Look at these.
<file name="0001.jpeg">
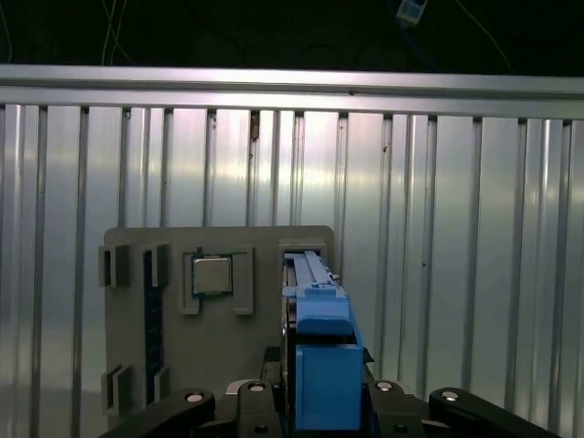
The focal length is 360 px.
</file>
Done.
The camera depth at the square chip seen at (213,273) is 31.3 centimeters.
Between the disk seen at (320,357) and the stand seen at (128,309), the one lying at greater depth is the stand.
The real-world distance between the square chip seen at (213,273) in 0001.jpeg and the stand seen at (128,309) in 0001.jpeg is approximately 8.8 centimeters.
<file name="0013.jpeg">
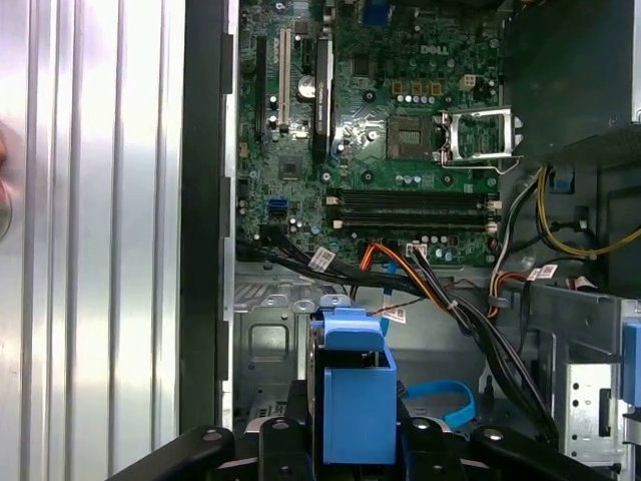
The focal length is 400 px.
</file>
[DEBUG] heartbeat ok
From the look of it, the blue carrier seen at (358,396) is 11.4 centimeters from the camera.
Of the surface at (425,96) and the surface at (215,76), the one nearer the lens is the surface at (215,76).
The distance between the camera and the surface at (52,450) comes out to 37.4 centimeters.
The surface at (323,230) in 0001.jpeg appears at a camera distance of 32.0 centimeters.
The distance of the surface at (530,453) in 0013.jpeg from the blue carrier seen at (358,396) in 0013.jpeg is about 4.6 centimeters.
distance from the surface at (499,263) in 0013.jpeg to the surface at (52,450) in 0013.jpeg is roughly 45.6 centimeters
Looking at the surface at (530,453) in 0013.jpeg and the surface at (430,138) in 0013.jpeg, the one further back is the surface at (430,138) in 0013.jpeg.
